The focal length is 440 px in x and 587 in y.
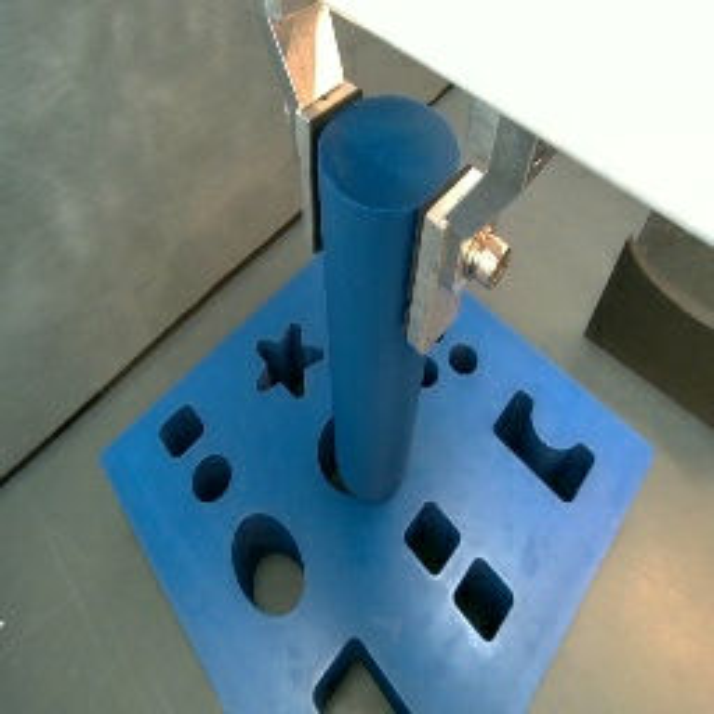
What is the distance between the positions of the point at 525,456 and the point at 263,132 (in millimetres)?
305

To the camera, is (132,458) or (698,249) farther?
(698,249)

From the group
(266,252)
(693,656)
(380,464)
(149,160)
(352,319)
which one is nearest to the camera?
(352,319)

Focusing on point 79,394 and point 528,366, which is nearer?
point 528,366

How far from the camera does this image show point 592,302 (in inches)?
14.12

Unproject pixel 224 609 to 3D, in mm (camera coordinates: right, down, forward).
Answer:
(-61, 93, 215)

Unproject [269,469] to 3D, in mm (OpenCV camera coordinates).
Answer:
(-45, 47, 249)

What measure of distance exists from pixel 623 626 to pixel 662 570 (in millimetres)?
39

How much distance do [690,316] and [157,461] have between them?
1.109ft

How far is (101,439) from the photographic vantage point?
32.2 centimetres

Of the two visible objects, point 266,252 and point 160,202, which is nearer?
point 160,202

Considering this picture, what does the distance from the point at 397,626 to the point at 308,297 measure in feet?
0.560

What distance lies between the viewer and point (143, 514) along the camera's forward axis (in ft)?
0.787

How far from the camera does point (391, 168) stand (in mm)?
121

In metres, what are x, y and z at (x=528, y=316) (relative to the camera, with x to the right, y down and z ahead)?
(0.146, -0.027, 0.354)

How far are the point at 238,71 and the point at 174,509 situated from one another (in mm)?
294

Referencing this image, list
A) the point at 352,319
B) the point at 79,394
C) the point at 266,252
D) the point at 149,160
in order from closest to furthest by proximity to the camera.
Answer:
the point at 352,319
the point at 79,394
the point at 149,160
the point at 266,252

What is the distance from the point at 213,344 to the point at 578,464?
0.892 feet

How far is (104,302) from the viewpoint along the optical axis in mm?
336

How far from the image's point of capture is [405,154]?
4.88 inches

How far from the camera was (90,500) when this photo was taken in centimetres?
29.9

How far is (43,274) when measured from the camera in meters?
0.315

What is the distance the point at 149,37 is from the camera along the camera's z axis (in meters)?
0.349
